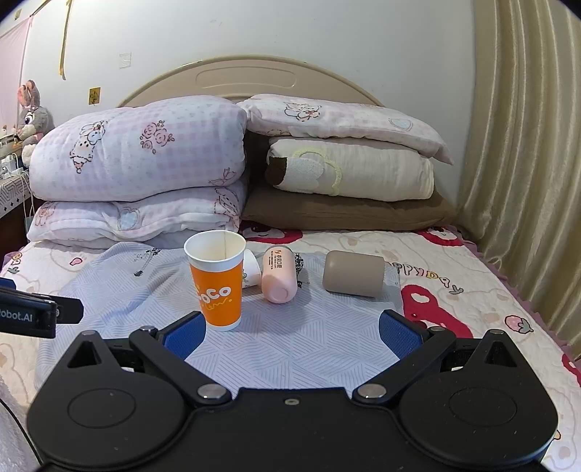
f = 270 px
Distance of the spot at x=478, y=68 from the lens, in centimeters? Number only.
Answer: 86.6
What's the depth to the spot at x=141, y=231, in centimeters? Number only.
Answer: 57.9
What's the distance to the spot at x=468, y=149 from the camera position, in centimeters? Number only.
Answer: 107.5
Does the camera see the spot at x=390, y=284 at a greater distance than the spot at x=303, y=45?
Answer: No.
